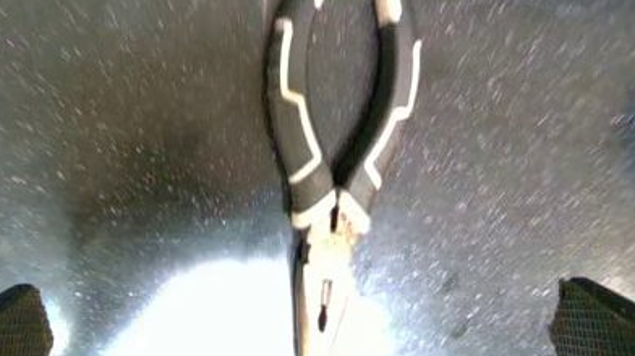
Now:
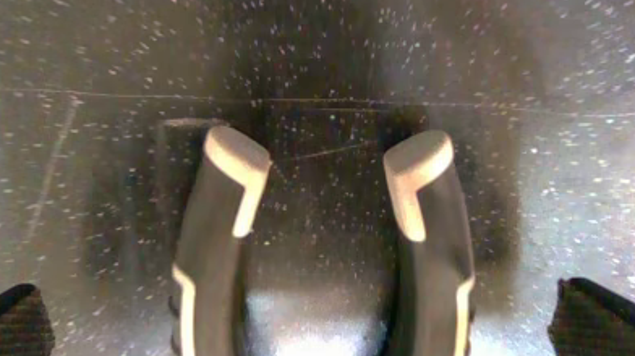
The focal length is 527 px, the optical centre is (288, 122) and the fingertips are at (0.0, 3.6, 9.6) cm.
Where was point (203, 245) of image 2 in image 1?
[298, 7]
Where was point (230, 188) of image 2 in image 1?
out of view
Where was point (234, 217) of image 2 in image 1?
out of view
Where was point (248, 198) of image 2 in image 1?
out of view
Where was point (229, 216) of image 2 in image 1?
out of view
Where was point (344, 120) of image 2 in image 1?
out of view
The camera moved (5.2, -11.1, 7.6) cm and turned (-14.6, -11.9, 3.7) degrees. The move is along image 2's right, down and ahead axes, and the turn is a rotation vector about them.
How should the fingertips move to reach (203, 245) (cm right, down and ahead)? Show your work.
Match in image 1: (298, 7)
Lens distortion: small
Without the rotation = (298, 7) rotated by (14.6, 11.9, -3.7) degrees = (403, -155)
Shift in y = -155 − 245 = -400 px
Pixels from centre = -155 − 122 = -277 px
Depth = (focal length × move down − pixels from centre × move ahead) ÷ shift = (527 × (-11.1) − (-277) × 7.6) ÷ (-400) = (-5849.7 − (-2105.2)) ÷ (-400) = -3744.5 ÷ (-400) = 9.4 cm
Right of the camera = (x − centre x) × depth ÷ focal length = (203 − 288) × 9.4 ÷ 527 = -1.5 cm
Down from the camera = (y − centre y) × depth ÷ focal length = (245 − 122) × 9.4 ÷ 527 = 2.2 cm
From the fingertips = (right, down, depth) − fingertips = (-1.5, 2.2, 9.4) − (0.0, 3.6, 9.6) = (-1.5, -1.4, -0.2) cm
Would closing now pinch that exact spot? maybe
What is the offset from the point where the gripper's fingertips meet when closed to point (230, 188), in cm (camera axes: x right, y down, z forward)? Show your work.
Match in image 1: out of view, so can't triangulate
Depth by eye ≈ 9.1 cm
Right of the camera = (x − centre x) × depth ÷ focal length = (230 − 288) × 9.1 ÷ 527 = -1.0 cm
Down from the camera = (y − centre y) × depth ÷ focal length = (188 − 122) × 9.1 ÷ 527 = 1.1 cm
From the fingertips = (right, down, depth) − fingertips = (-1.0, 1.1, 9.1) − (0.0, 3.6, 9.6) = (-1.0, -2.5, -0.5) cm
Would closing now pinch that exact spot? no
